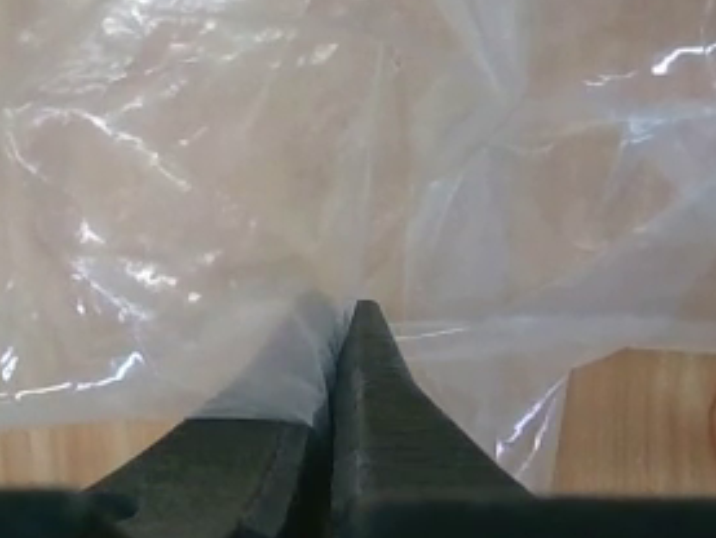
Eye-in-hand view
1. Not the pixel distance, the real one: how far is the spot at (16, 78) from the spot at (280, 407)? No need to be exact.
10 centimeters
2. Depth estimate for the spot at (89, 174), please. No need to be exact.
18 centimeters
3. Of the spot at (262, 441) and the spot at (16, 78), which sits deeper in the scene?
The spot at (16, 78)
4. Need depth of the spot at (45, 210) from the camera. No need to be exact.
18 centimeters
